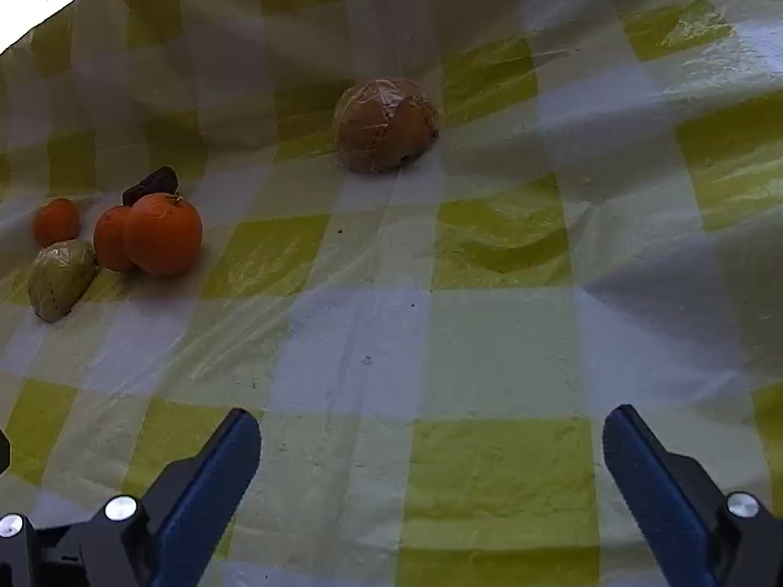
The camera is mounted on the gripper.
Operator: In relation to the greenish fruit at (61, 279), is the brown wrapped fruit at (385, 124) right or left in the image?
Robot: right
Operator: is the oranges left or right of the brown wrapped fruit at (385, 124) in this picture?
Robot: left
Operator: In this photo, which way must the brown wrapped fruit at (385, 124) travel vertically to reach the greenish fruit at (61, 279): up or down?
Robot: down
Operator: For moving the oranges to the brown wrapped fruit at (385, 124), state the direction in the image: up or down.
Robot: up
Operator: is the brown wrapped fruit at (385, 124) less than 3.1 cm across
Robot: nope
